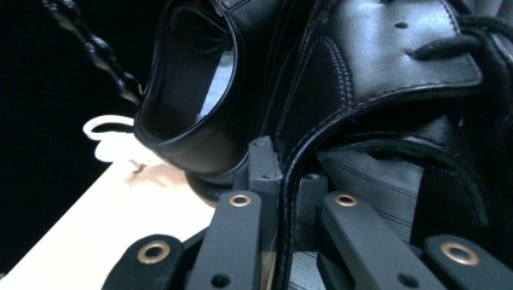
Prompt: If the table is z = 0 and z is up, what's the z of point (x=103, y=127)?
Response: 3.7 inches

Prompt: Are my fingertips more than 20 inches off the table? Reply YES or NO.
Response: NO

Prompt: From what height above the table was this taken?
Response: 11.1 inches

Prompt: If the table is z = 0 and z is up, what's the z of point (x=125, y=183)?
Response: 0.0 inches

